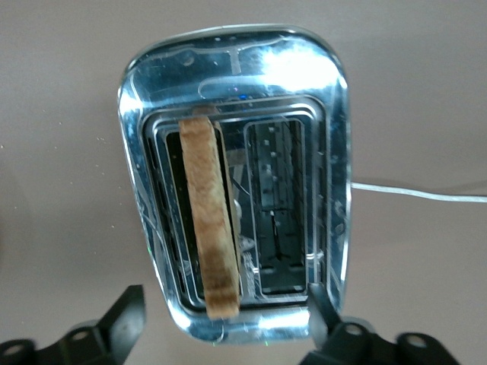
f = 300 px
For a straight-on approach to the toast, what lateral and vertical repositioning does the gripper need first? (in m)
Roughly 0.010 meters to the left and 0.034 meters up.

Give the along-axis distance from the fingertip plane to the toast. (in m)
Approximately 0.009 meters.

What is the fingertip distance to the toaster? (in m)
approx 0.132 meters

